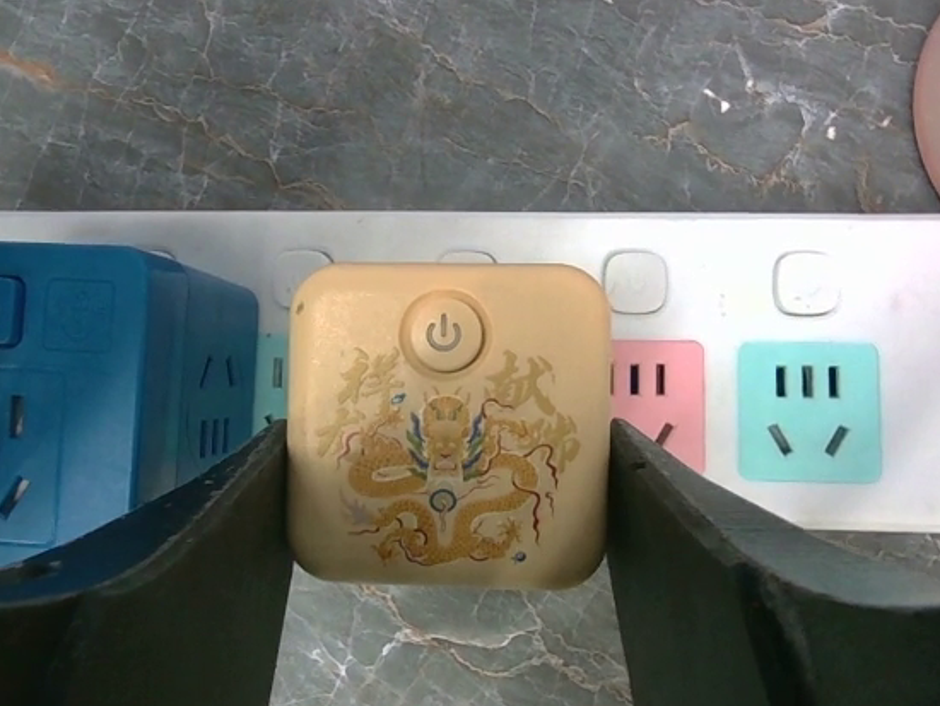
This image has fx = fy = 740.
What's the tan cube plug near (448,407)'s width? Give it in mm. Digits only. 54
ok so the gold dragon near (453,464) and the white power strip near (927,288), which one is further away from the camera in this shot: white power strip
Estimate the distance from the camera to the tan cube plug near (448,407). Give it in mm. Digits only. 125
